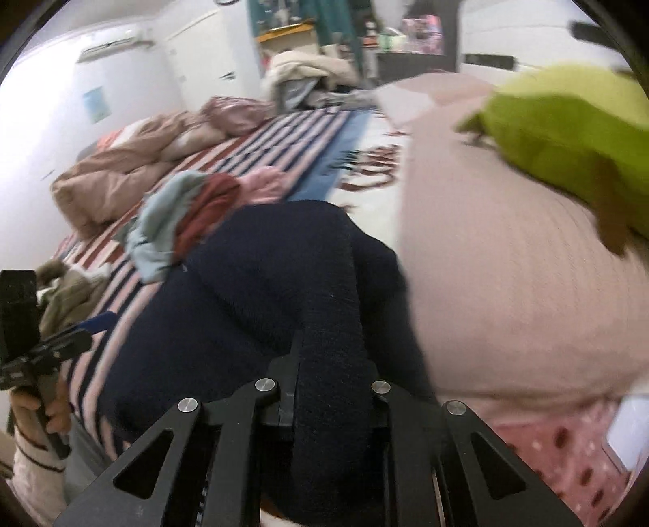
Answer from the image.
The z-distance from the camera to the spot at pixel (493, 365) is 12 centimeters.
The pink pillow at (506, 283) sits 13 centimeters from the camera.
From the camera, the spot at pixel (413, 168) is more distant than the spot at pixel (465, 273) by 18 centimeters.
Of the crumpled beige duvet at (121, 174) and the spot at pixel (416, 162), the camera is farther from the crumpled beige duvet at (121, 174).
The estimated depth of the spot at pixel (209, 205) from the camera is 37 centimeters.
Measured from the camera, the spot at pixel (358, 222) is 34 centimeters away.
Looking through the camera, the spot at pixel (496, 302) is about 13 centimeters away.
